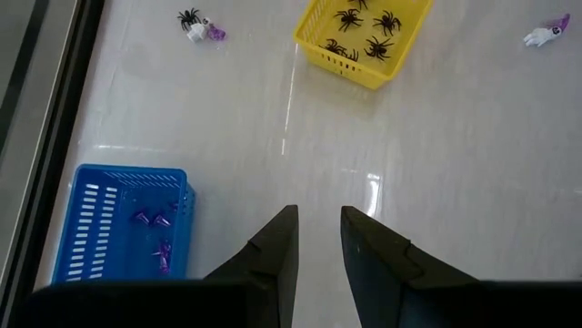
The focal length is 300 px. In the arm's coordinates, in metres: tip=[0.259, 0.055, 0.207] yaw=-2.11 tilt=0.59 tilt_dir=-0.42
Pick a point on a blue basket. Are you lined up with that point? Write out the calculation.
Blue basket: at (92, 229)
Where the gripper would land: (320, 232)
Error right in the picture ≈ -0.232 m
Error up in the picture ≈ 0.001 m
Picture right, in the arm's axes = (cos(yaw), sin(yaw)) = (cos(-2.11), sin(-2.11)) = (-0.513, -0.858)
Picture up, in the arm's axes = (-sin(yaw), cos(yaw)) = (0.858, -0.513)
Move = error right × picture right + error up × picture up = -0.232 × (-0.513, -0.858) + 0.001 × (0.858, -0.513) = (0.120, 0.199) m
Goal = tip + move = (0.259, 0.055) + (0.120, 0.199) = (0.379, 0.254) m
Length of the move = √(0.120² + 0.199²) = 0.232 m
Lined up (within 0.02 m)? 0.232 ≥ 0.02, so no
